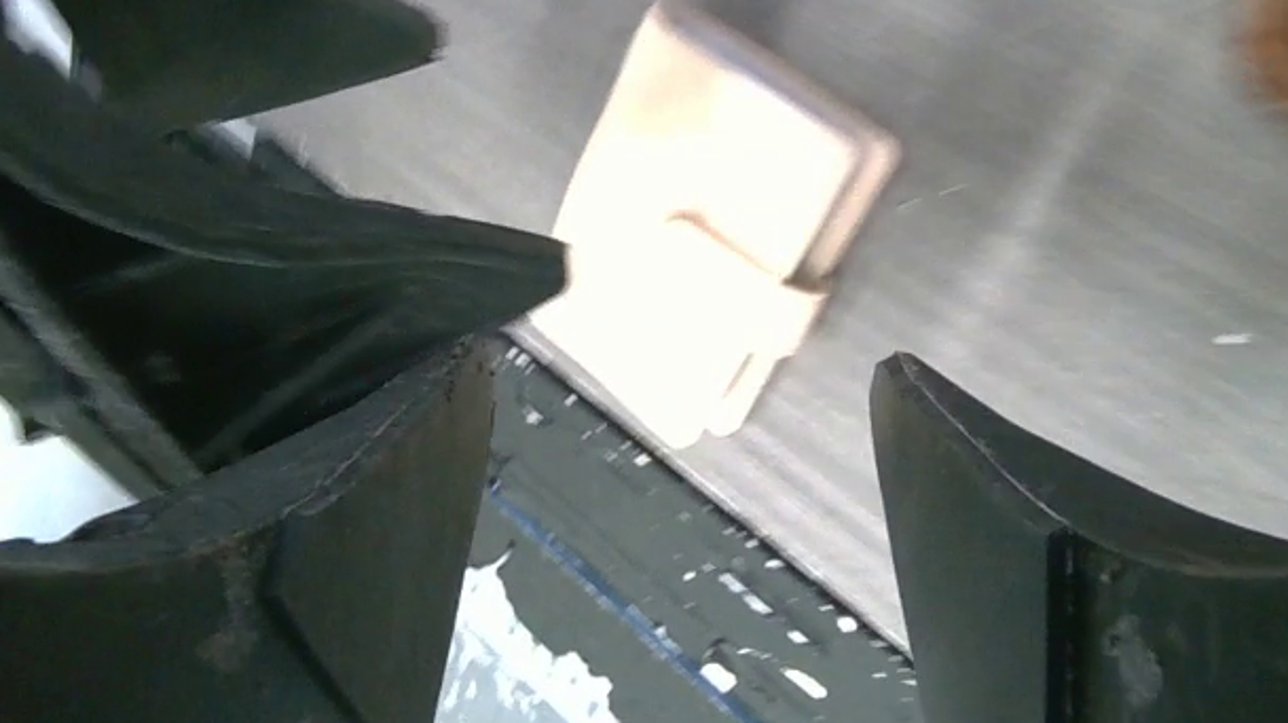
How wide is the beige card holder from the gripper's point of view? Answer in a sentence. -> For the beige card holder, the width is 8.2 centimeters.
